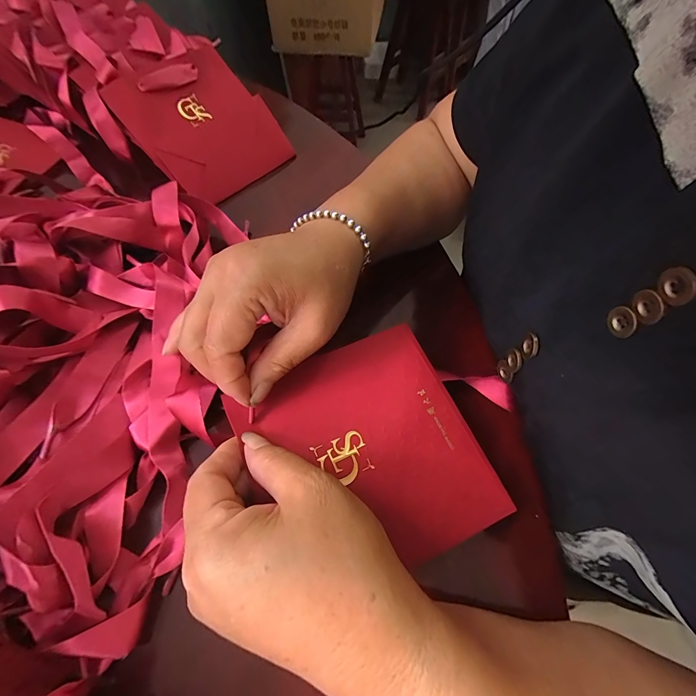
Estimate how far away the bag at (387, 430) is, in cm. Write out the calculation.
Opposite edges: (306, 360), (428, 560)
Physical size: about 14.2 cm
Size in pixels = sqrt((428 - 306)^2 + (560 - 360)^2) = 234 px
Focal length: about 340 px
Depth = focal length * physical size / size in pixels = 340 * 14.2 / 234 = 20.6 cm
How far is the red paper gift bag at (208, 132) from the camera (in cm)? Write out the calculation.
Opposite edges: (148, 62), (244, 188)
Physical size: about 16.9 cm
Size in pixels = sqrt((244 - 148)^2 + (188 - 62)^2) = 158 px
Depth = focal length * physical size / size in pixels = 340 * 16.9 / 158 = 36.4 cm
